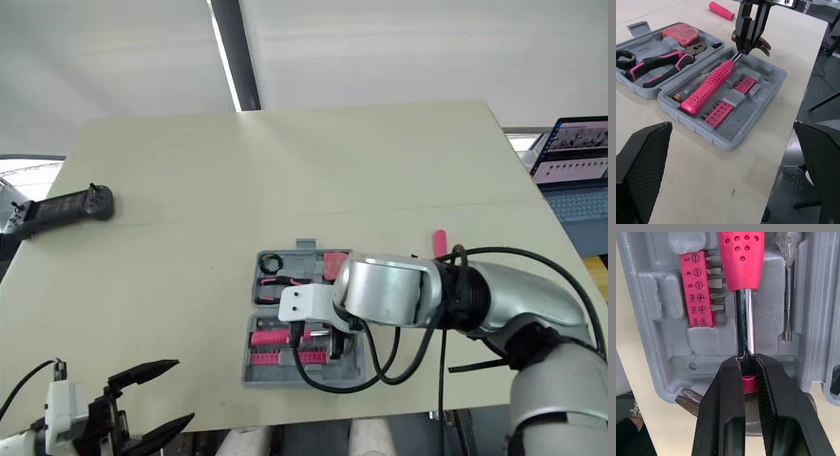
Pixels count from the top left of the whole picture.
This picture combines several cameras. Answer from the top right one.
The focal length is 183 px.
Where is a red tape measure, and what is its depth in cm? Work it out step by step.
Pixel: (679, 33)
Opposite edges: (667, 28), (697, 40)
Apparent span = √((697 − 667)² + (40 − 28)²) = 32 px
True span ≈ 6.2 cm
Distance = focal length × true span ÷ apparent span = 183 × 6.2 ÷ 32 = 35.5 cm
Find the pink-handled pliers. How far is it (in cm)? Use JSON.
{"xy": [662, 65], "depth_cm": 28.1}
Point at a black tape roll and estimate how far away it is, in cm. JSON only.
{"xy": [619, 56], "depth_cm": 27.4}
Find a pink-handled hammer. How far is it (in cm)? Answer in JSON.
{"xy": [708, 86], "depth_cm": 24.2}
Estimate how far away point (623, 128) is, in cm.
20.6
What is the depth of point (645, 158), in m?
0.069
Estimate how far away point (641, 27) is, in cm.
31.7
